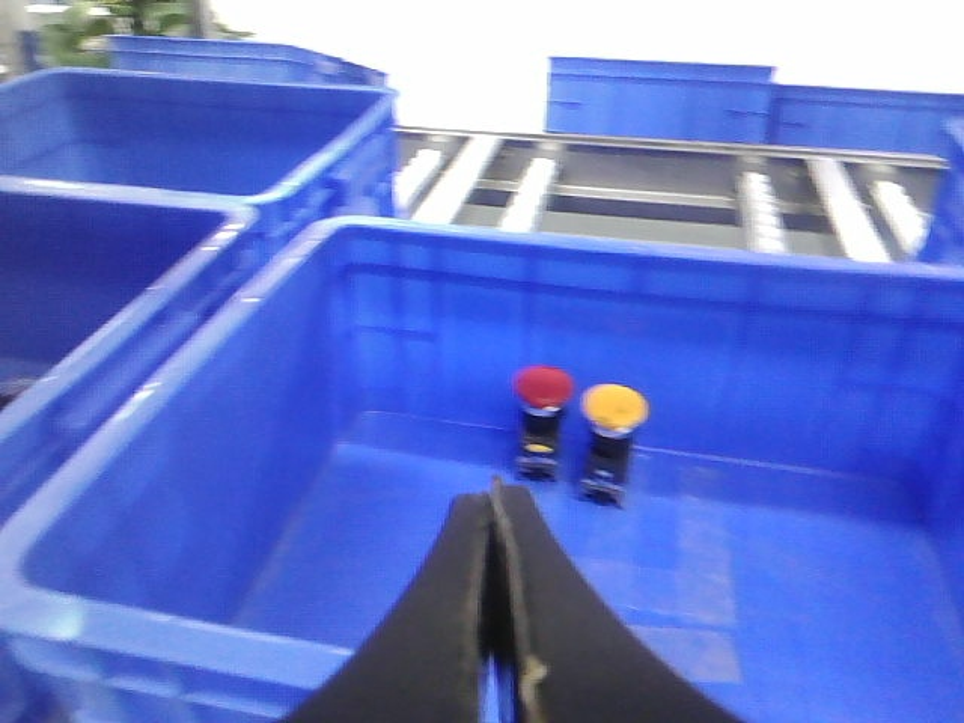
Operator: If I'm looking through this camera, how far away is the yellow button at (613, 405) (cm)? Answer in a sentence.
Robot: Relative to the camera, the yellow button at (613, 405) sits at a depth of 44 centimeters.
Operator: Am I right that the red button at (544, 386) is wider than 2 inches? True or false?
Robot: false
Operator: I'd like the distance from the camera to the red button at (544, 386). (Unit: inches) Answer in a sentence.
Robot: Relative to the camera, the red button at (544, 386) sits at a depth of 18 inches.
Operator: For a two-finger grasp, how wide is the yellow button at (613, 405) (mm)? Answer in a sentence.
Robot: The physical width of the yellow button at (613, 405) comes out to 39 millimeters.
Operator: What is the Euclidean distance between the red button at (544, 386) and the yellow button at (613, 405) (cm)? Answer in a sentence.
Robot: The estimated distance from the yellow button at (613, 405) to the red button at (544, 386) is 4 centimeters.
